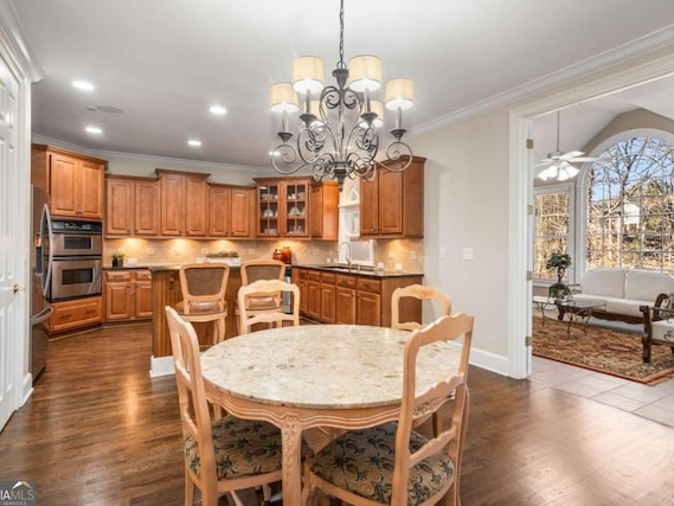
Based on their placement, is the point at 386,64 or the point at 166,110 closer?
the point at 386,64

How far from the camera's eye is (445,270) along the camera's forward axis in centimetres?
448

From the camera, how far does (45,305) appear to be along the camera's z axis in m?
3.77

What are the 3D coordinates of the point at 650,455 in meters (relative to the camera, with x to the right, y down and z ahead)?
(1.87, 1.21, 2.30)

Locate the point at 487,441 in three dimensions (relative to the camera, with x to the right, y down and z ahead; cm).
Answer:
(96, 120, 246)

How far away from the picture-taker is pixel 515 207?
12.0 feet

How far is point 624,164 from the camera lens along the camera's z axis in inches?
250

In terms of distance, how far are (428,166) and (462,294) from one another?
63.4 inches

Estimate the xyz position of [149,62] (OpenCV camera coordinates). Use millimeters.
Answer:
(-1523, -1552, 3156)

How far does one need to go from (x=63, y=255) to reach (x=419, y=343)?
18.2 ft

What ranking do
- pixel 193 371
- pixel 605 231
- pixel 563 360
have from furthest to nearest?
1. pixel 605 231
2. pixel 563 360
3. pixel 193 371

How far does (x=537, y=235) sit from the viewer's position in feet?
25.5

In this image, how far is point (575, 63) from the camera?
122 inches

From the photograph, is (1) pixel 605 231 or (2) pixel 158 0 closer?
(2) pixel 158 0

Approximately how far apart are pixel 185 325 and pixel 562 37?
10.1 ft

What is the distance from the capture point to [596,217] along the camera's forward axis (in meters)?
6.76

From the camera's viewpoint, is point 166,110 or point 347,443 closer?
point 347,443

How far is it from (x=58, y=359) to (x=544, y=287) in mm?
7757

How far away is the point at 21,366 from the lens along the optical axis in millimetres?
2947

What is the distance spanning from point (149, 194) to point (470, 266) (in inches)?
199

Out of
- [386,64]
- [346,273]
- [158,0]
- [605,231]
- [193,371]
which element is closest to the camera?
[193,371]

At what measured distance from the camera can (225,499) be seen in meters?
1.93

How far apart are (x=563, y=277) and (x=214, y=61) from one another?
6.82m
